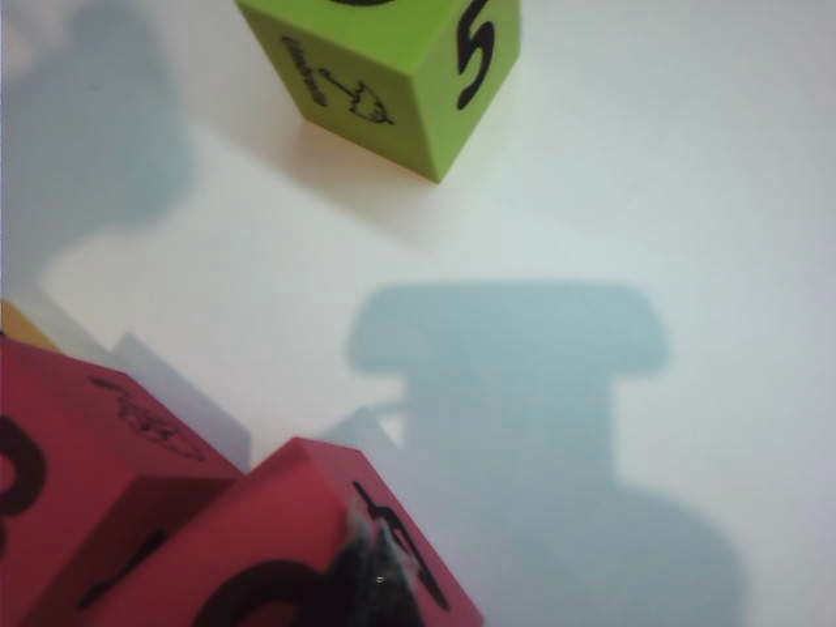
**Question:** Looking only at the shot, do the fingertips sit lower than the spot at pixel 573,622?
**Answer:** Nope.

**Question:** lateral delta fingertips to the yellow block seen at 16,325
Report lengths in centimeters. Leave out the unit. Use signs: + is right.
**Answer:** -11.8

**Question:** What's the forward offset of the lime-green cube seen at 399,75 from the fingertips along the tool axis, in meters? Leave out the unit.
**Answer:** 0.079

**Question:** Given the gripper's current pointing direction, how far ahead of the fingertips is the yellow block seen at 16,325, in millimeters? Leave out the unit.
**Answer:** 88

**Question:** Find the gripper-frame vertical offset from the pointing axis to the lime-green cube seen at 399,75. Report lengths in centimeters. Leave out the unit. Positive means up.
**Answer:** 5.7

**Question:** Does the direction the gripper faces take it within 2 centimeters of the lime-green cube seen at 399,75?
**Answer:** Nope.

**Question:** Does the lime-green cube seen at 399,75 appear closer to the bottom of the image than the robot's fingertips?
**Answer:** Nope.

